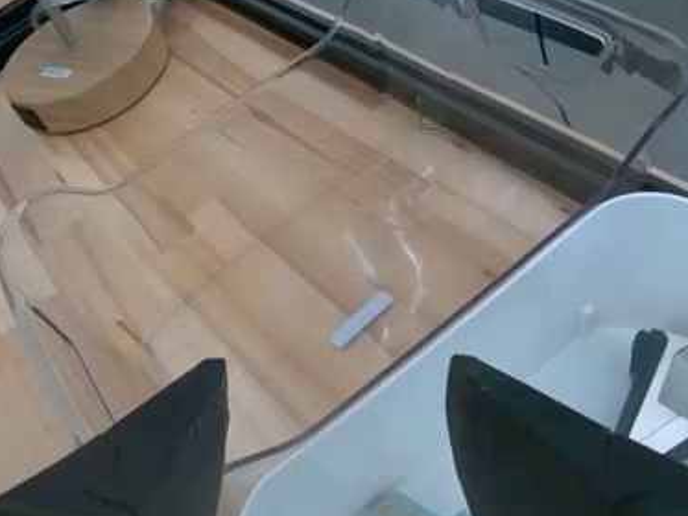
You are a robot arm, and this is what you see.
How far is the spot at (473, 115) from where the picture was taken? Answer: Along the camera's viewing axis, the spot at (473, 115) is 36.0 cm out.
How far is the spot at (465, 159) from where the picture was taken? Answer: Along the camera's viewing axis, the spot at (465, 159) is 36.4 cm out.
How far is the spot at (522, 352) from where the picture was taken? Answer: Along the camera's viewing axis, the spot at (522, 352) is 25.4 cm out.
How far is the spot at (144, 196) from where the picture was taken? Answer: Along the camera's viewing axis, the spot at (144, 196) is 40.5 cm out.
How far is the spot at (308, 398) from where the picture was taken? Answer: Along the camera's viewing axis, the spot at (308, 398) is 29.2 cm out.
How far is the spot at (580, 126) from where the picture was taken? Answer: Along the camera's viewing axis, the spot at (580, 126) is 31.7 cm out.
